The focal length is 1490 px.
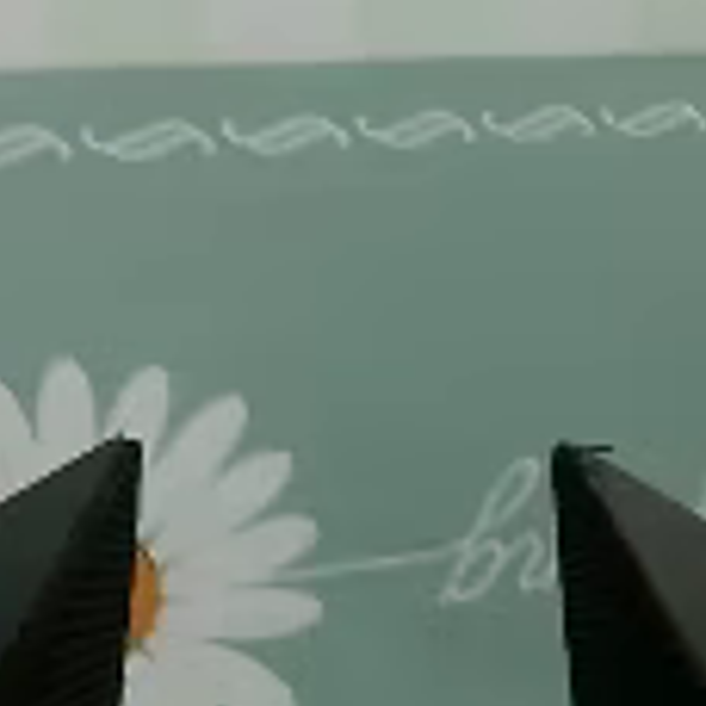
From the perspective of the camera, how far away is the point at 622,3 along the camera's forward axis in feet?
1.265

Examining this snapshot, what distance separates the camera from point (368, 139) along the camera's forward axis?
36.8 cm

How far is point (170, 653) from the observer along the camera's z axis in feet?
1.190

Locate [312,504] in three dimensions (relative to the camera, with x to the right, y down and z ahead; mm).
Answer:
(-10, 37, 372)

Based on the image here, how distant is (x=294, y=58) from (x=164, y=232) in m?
0.053

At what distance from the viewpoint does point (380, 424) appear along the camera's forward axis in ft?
1.232

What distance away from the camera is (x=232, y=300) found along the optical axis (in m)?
0.360

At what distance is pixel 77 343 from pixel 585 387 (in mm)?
134

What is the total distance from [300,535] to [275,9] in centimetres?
12.9

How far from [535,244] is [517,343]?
0.086ft

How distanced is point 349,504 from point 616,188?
109mm

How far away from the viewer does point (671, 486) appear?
1.327 feet

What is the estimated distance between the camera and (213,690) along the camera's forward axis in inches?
14.45

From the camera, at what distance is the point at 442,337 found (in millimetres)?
379

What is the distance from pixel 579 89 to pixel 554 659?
15.0 cm

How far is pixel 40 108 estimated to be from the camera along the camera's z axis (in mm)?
340

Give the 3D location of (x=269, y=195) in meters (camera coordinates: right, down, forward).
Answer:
(-0.020, -0.038, 0.361)

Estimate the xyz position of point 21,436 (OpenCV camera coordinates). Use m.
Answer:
(-0.076, 0.019, 0.346)
